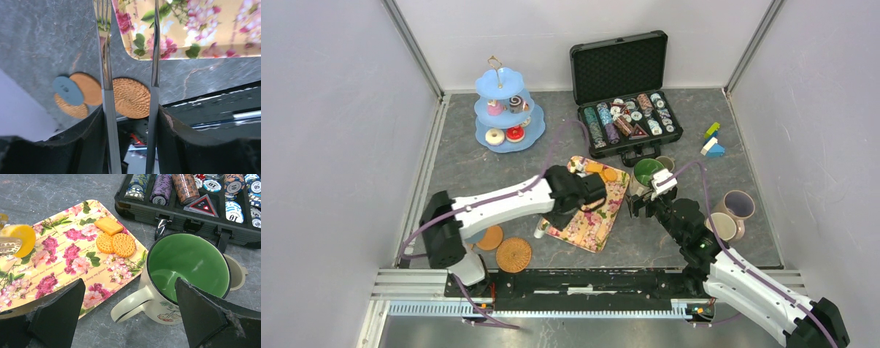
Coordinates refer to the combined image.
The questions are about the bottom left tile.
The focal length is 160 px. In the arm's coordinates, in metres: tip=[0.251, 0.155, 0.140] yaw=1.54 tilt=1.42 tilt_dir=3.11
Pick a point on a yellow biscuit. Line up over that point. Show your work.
Yellow biscuit: at (21, 236)
Spot straight below the gripper: (127, 296)
Error right in the image ≈ -0.169 m
Error up in the image ≈ 0.104 m
Image right, in the arm's axes = (cos(yaw), sin(yaw)) = (cos(1.54), sin(1.54)) = (0.031, 1.000)
Image up, in the arm's axes = (-sin(yaw), cos(yaw)) = (-1.000, 0.031)
Move = error right * image right + error up * image up = -0.169 * (0.031, 1.000) + 0.104 * (-1.000, 0.031) = (-0.109, -0.166) m
Goal = tip + move = (0.251, 0.155) + (-0.109, -0.166) = (0.142, -0.011) m
Distance to move = sqrt((-0.109)^2 + (-0.166)^2) = 0.199 m
Already lined up (within 0.02 m)? 0.199 >= 0.02, so no
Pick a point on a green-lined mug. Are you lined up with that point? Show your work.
Green-lined mug: at (188, 261)
Spot straight below the gripper: (127, 296)
Error right in the image ≈ 0.096 m
Error up in the image ≈ 0.068 m
Image right, in the arm's axes = (cos(yaw), sin(yaw)) = (cos(1.54), sin(1.54)) = (0.031, 1.000)
Image up, in the arm's axes = (-sin(yaw), cos(yaw)) = (-1.000, 0.031)
Move = error right * image right + error up * image up = 0.096 * (0.031, 1.000) + 0.068 * (-1.000, 0.031) = (-0.065, 0.098) m
Goal = tip + move = (0.251, 0.155) + (-0.065, 0.098) = (0.186, 0.253) m
Distance to move = sqrt((-0.065)^2 + 0.098^2) = 0.118 m
Lined up (within 0.02 m)? 0.118 >= 0.02, so no
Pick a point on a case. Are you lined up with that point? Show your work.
Case: at (130, 209)
Spot straight below the gripper: (127, 296)
Error right in the image ≈ 0.006 m
Error up in the image ≈ 0.199 m
Image right, in the arm's axes = (cos(yaw), sin(yaw)) = (cos(1.54), sin(1.54)) = (0.031, 1.000)
Image up, in the arm's axes = (-sin(yaw), cos(yaw)) = (-1.000, 0.031)
Move = error right * image right + error up * image up = 0.006 * (0.031, 1.000) + 0.199 * (-1.000, 0.031) = (-0.199, 0.012) m
Goal = tip + move = (0.251, 0.155) + (-0.199, 0.012) = (0.052, 0.167) m
Distance to move = sqrt((-0.199)^2 + 0.012^2) = 0.199 m
Lined up (within 0.02 m)? 0.199 >= 0.02, so no
